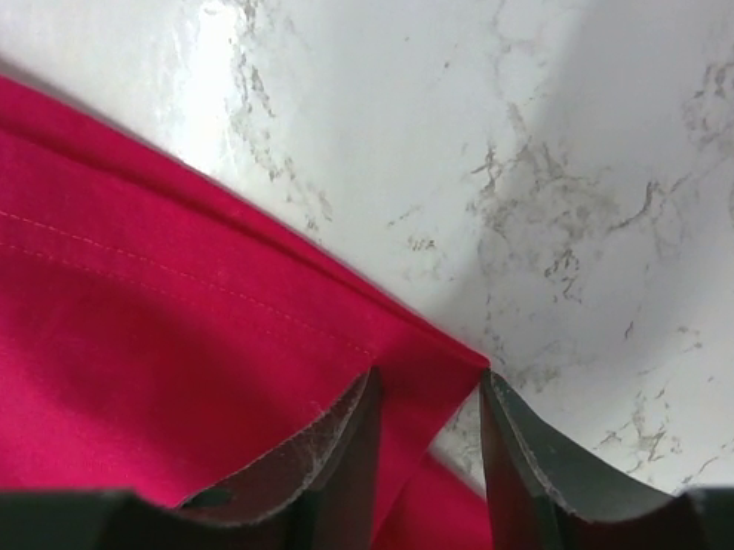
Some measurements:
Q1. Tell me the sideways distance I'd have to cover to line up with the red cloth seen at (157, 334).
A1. It comes to 6.9 cm to the left.

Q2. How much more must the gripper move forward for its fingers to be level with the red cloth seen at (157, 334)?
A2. Approx. 0.9 cm.

